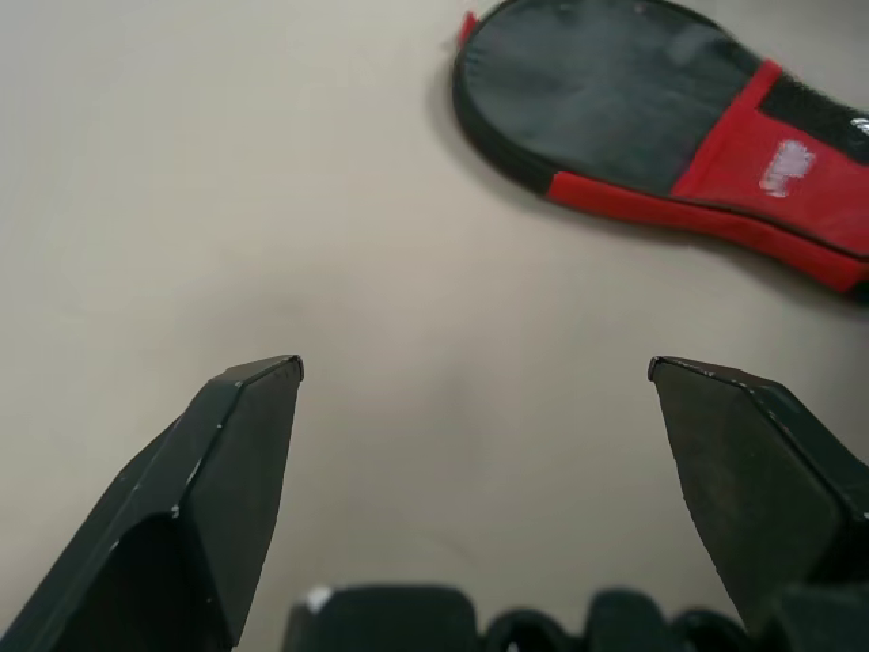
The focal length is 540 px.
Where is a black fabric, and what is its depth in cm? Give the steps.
Location: (607, 88)
Endpoints: (468, 38), (715, 120)
Apparent size = sqrt((715 - 468)^2 + (120 - 38)^2) = 260 px
Physical size ≈ 11.7 cm
Distance from the camera = focal length * physical size / apparent size = 540 * 11.7 / 260 = 24.3 cm
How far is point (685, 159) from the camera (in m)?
0.222
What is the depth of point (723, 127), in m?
0.234
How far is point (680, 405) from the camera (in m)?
0.092
